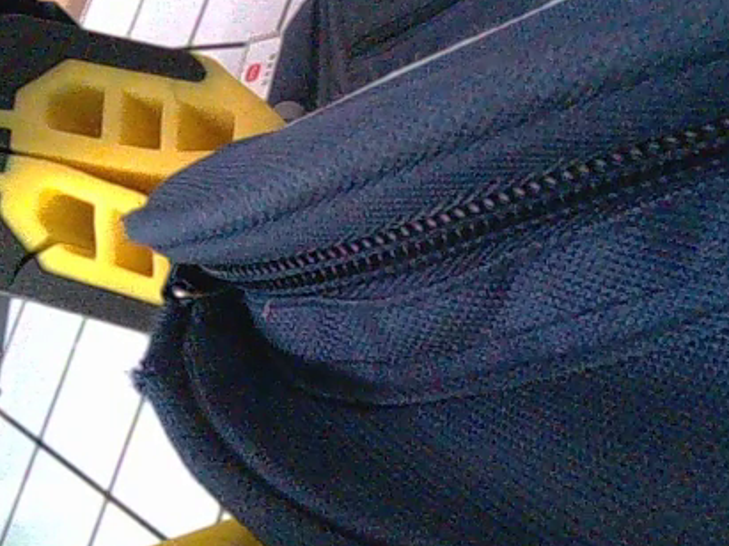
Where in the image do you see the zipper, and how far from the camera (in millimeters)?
(570,188), 70 millimeters

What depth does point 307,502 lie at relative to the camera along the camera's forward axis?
0.234 ft

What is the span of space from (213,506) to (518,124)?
0.339 m

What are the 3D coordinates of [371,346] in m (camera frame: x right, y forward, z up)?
(0.001, 0.084, -0.009)

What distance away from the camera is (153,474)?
40.2 centimetres

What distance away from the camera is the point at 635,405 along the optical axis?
69 mm

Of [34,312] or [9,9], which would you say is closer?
[9,9]

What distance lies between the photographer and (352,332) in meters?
0.085

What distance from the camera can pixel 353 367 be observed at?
85mm

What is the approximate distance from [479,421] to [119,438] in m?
0.401

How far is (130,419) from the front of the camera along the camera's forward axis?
43.1cm

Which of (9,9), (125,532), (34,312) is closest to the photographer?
(9,9)

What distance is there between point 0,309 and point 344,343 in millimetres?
127

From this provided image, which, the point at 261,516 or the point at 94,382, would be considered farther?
the point at 94,382

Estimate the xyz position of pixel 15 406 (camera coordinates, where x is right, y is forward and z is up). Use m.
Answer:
(-0.259, 0.526, -0.100)

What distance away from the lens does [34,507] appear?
469 mm

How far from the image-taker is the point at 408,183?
0.243 ft

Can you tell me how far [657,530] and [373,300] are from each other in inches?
1.52
